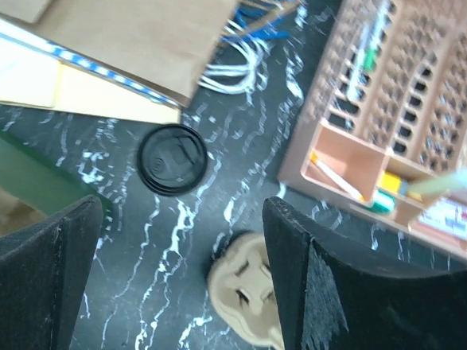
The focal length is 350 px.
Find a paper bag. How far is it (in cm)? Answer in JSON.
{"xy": [134, 17], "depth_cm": 41.9}
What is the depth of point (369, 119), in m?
0.464
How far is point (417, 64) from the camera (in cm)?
48.1
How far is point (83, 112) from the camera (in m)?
0.441
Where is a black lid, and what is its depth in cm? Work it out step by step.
Pixel: (173, 149)
Edge pixels: (137, 159), (207, 159)
Span in the image = 207 - 137 = 70 px
Actual span ~ 8.3 cm
Distance from the camera = focal length * actual span / span in the image = 350 * 8.3 / 70 = 41.5 cm
